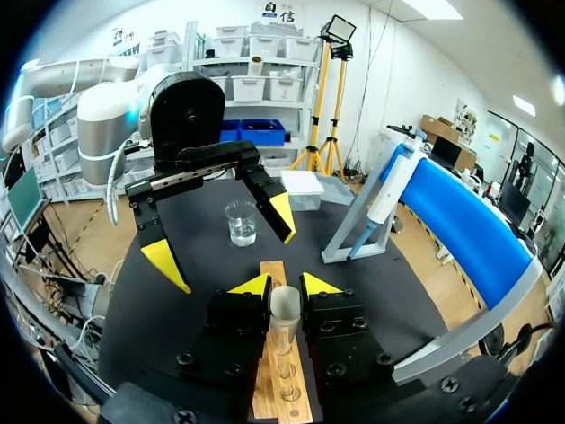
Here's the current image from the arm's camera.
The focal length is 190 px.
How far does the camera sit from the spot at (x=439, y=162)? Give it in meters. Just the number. 1.333
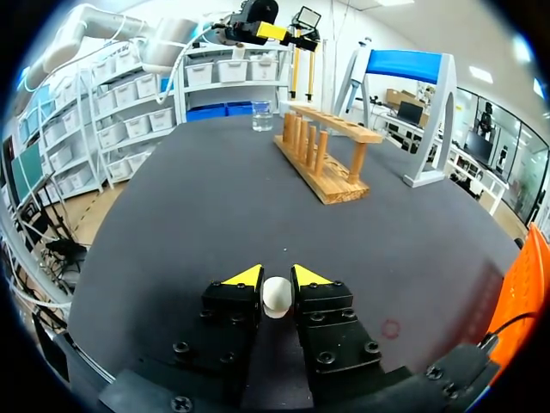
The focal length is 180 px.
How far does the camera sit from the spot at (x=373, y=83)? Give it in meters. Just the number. 2.359
